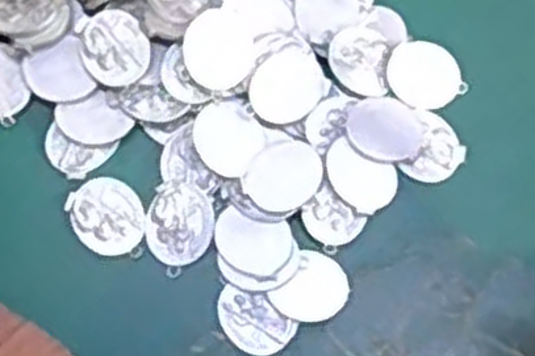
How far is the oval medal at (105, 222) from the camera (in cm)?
30.3
